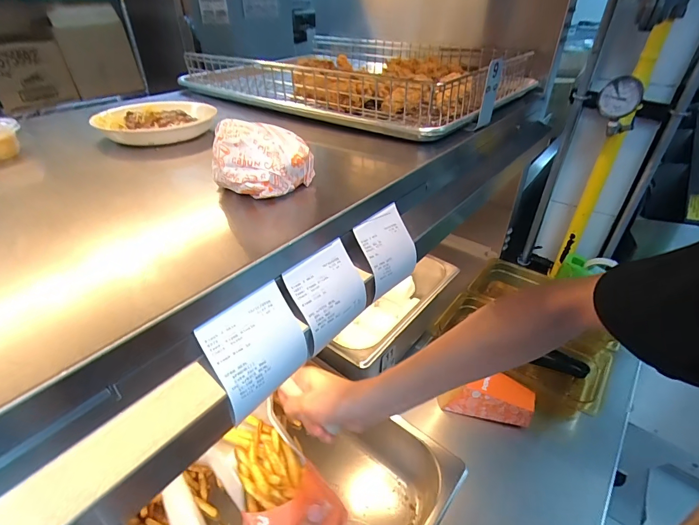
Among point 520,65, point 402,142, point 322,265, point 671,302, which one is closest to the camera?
point 671,302

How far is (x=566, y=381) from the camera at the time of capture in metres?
0.728

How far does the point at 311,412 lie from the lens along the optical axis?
423 mm

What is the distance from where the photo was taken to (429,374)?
0.410m

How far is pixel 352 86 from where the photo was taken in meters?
0.593

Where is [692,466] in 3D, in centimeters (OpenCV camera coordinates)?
(98.6, 58.6, 107.2)

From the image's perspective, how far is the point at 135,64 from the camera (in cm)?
165.2

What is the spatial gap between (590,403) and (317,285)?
559 millimetres

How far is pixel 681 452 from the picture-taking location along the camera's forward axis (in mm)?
1073

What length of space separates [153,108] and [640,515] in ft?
5.698

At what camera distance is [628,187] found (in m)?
0.908

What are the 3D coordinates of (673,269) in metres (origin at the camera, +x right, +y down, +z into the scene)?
(0.256, 0.005, 0.294)

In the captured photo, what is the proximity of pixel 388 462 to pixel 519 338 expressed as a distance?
0.297m

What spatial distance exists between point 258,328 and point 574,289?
0.321 metres

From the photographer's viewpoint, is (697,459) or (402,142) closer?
(402,142)

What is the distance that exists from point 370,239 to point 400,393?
173 mm

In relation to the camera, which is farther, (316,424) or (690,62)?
(690,62)

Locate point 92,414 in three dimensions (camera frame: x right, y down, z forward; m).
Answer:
(-0.163, 0.096, 0.236)

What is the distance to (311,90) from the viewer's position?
0.627 m

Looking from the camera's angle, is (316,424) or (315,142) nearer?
(316,424)

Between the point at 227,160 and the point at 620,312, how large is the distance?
0.371 m

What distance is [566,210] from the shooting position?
3.355 ft

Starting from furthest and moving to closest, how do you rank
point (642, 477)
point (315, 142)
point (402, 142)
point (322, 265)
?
1. point (642, 477)
2. point (315, 142)
3. point (402, 142)
4. point (322, 265)
